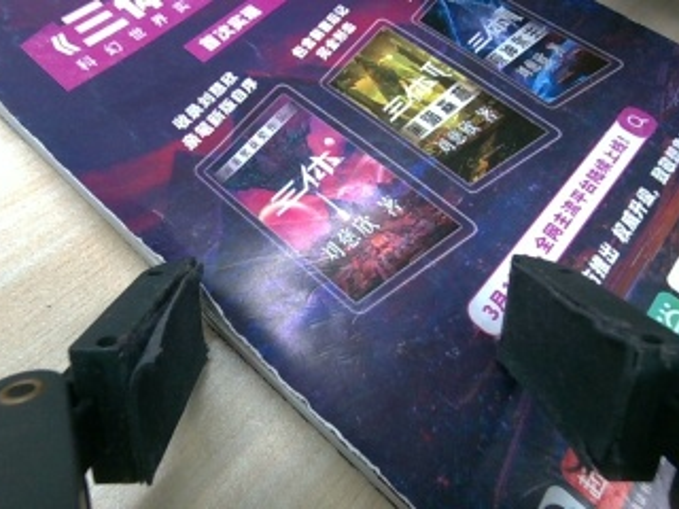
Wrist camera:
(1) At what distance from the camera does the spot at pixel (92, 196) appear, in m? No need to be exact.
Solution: 0.11 m
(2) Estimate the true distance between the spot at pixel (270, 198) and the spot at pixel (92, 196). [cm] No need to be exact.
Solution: 4 cm
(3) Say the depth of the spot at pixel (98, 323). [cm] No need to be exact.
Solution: 6 cm
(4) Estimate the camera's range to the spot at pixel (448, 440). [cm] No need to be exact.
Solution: 9 cm
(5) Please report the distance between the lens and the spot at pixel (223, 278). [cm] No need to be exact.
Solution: 10 cm
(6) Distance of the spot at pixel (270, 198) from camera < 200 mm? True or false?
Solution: true
